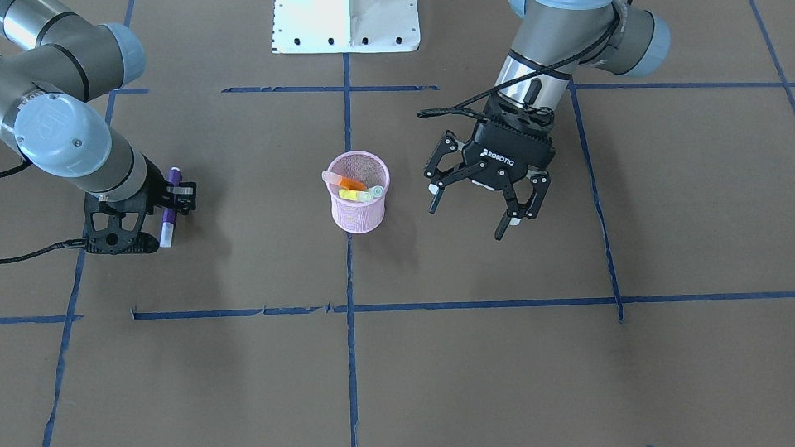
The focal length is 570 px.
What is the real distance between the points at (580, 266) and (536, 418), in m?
0.24
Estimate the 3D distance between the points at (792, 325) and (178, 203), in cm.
92.7
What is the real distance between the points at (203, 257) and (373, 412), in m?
0.34
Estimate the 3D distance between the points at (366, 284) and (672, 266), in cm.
47.3
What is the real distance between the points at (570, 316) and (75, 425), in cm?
69.9
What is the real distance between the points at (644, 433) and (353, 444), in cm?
39.7
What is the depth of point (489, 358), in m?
0.81
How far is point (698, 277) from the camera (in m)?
0.88
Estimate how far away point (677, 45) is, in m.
1.07
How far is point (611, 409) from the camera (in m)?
0.79
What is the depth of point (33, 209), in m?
0.88
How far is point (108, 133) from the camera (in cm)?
59.8
